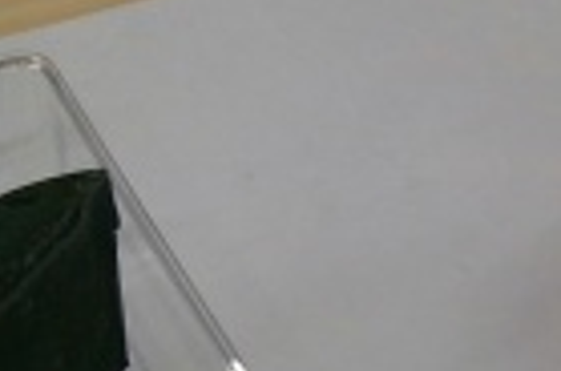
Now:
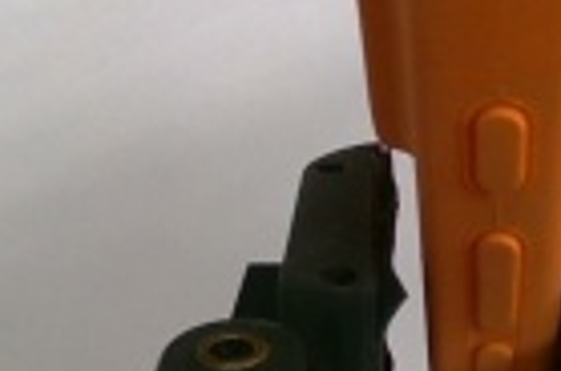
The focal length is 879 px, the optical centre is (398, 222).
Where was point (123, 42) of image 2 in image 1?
out of view
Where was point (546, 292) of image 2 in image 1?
moved
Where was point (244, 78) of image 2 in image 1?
out of view
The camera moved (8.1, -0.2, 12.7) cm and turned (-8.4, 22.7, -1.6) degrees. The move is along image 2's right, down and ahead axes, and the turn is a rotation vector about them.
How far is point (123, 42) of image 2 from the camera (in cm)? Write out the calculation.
In image 1: out of view, so can't triangulate
Depth ≈ 27.7 cm
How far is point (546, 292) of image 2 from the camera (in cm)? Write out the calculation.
In image 1: it moved, so can't triangulate
Depth ≈ 8.2 cm
